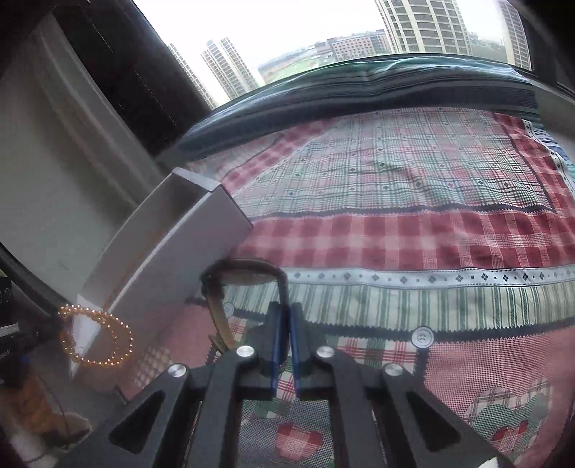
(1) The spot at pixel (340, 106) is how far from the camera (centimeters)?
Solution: I'd estimate 46 cm.
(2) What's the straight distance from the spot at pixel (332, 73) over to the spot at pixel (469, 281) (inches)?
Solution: Roughly 21 in in a straight line.
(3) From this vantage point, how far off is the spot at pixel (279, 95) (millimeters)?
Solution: Maybe 497 mm.
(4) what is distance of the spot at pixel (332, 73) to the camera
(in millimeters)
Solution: It's roughly 408 mm from the lens.
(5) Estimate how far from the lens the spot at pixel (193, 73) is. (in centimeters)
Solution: I'd say 61 cm.
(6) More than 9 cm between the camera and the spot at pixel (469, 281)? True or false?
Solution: True.
